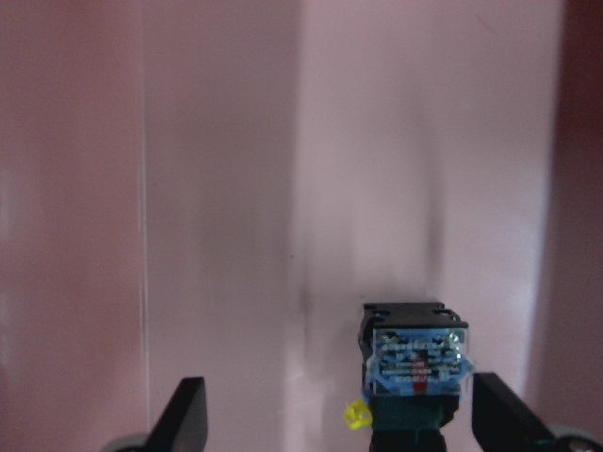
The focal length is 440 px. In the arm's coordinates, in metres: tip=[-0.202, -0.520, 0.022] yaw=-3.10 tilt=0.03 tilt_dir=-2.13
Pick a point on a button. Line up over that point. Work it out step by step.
Button: at (415, 362)
Where the gripper would land: (332, 367)
Gap right in the picture ≈ 0.026 m
Gap up in the picture ≈ 0.013 m
Picture right, in the arm's axes = (cos(yaw), sin(yaw)) = (cos(-3.10), sin(-3.10)) = (-0.999, -0.042)
Picture up, in the arm's axes = (-sin(yaw), cos(yaw)) = (0.042, -0.999)
Move = gap right × picture right + gap up × picture up = 0.026 × (-0.999, -0.042) + 0.013 × (0.042, -0.999) = (-0.025, -0.014) m
Target = tip + move = (-0.202, -0.520) + (-0.025, -0.014) = (-0.227, -0.534) m
Distance to move = √((-0.025)² + (-0.014)²) = 0.029 m
Lined up before the move (within 0.02 m)? 0.029 ≥ 0.02, so no
